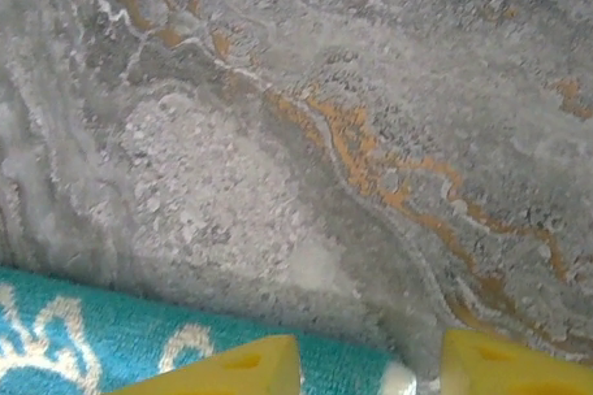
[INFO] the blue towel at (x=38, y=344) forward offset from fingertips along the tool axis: 0.03 m.
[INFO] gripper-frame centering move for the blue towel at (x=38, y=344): 0.09 m left and 0.03 m down.
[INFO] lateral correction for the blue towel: Left.
